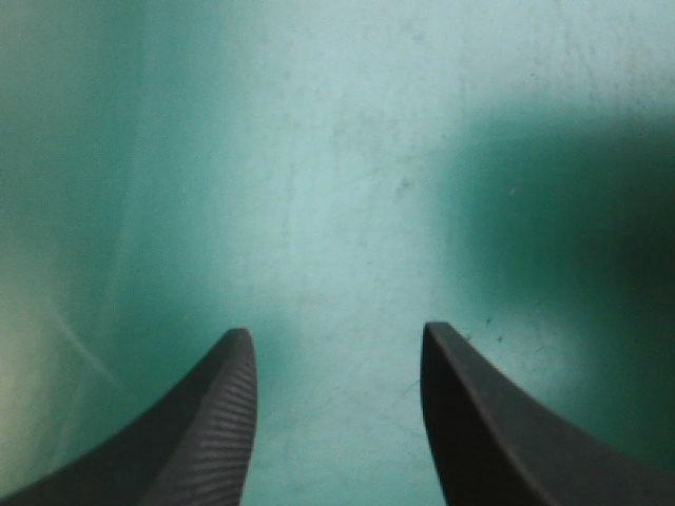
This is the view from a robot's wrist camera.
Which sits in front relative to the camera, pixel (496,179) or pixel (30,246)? pixel (30,246)
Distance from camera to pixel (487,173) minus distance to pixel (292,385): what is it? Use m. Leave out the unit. 0.041
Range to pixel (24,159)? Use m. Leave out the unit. 0.224
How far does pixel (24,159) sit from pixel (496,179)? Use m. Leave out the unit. 0.222
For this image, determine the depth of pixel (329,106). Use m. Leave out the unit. 0.259
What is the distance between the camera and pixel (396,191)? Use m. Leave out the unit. 0.260
